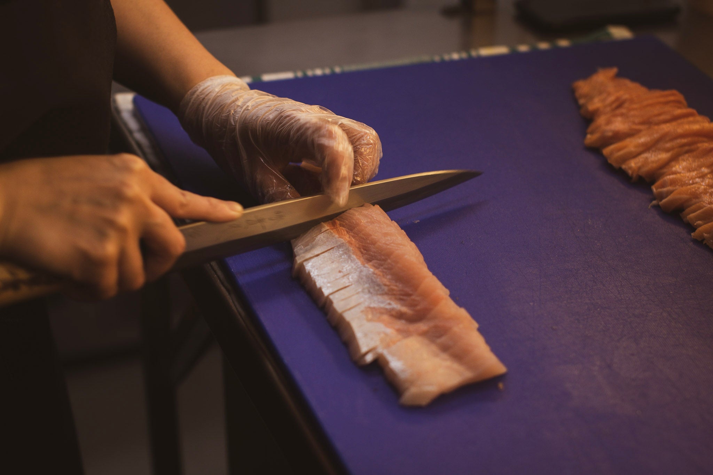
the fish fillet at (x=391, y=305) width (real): 7.9 cm
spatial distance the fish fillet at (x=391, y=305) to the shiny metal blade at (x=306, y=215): 9.3 cm
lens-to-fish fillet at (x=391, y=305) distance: 50.9 cm
